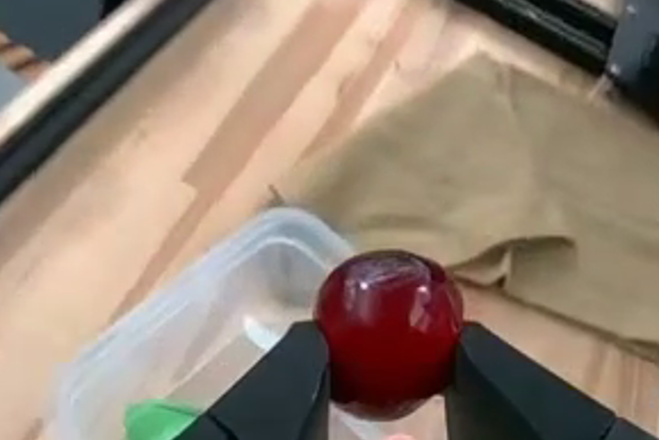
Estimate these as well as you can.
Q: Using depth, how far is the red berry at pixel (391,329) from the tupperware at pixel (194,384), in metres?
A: 0.310
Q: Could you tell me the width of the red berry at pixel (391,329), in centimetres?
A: 1.8
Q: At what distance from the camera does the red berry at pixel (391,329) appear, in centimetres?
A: 9.7
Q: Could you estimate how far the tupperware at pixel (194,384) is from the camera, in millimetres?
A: 388
